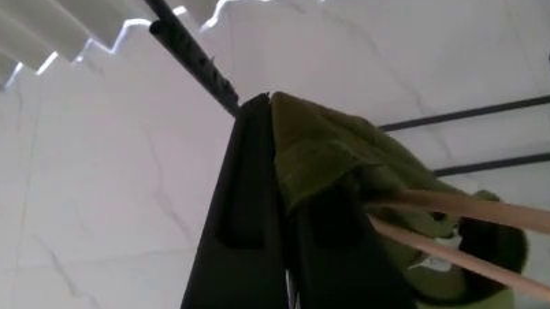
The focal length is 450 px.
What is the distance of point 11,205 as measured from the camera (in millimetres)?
1497

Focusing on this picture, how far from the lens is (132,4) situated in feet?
4.834

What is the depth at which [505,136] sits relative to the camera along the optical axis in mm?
1147

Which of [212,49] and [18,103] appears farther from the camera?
[18,103]

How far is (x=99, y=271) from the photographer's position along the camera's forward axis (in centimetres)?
133.1

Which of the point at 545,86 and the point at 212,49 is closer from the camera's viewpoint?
the point at 545,86

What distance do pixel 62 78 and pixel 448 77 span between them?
4.429 feet

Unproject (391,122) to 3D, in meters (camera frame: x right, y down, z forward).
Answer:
(0.317, -0.089, 1.230)

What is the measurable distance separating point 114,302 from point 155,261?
0.169 m

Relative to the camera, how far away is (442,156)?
3.844 feet

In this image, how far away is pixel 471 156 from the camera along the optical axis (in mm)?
1155

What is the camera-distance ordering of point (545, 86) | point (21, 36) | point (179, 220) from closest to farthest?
point (545, 86)
point (179, 220)
point (21, 36)

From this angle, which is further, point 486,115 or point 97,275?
point 97,275

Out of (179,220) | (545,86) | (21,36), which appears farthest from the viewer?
(21,36)

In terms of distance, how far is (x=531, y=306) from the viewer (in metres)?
1.029

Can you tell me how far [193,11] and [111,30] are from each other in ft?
1.155

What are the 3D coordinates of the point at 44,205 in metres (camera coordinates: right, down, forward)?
(-0.790, 0.178, 1.460)

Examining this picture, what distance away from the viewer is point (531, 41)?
1199mm

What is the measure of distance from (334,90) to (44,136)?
1.061m

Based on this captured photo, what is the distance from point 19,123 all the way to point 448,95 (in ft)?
4.907

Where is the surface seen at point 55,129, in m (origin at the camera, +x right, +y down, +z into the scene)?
(-0.807, -0.091, 1.552)

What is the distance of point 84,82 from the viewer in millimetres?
1580

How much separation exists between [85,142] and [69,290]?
0.488 m
